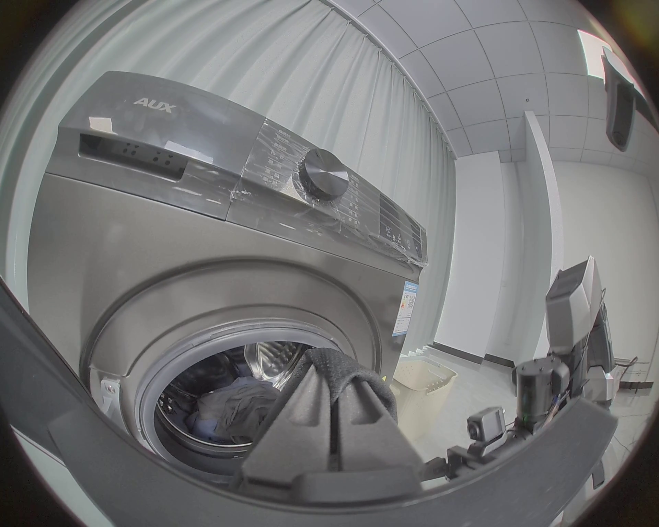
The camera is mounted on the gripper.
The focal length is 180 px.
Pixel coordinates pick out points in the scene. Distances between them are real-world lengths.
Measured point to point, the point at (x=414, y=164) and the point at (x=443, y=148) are 116.8 cm apart.
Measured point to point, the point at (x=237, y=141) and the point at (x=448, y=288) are 262.8 cm apart.
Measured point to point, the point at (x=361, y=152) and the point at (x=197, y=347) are 121.4 cm apart.
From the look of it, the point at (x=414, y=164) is 139.7 cm from the camera.
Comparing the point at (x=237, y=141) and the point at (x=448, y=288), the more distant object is the point at (x=448, y=288).
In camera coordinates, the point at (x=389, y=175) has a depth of 117.5 cm.
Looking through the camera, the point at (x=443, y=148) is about 191.7 cm away.
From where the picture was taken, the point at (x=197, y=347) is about 13.6 cm away.
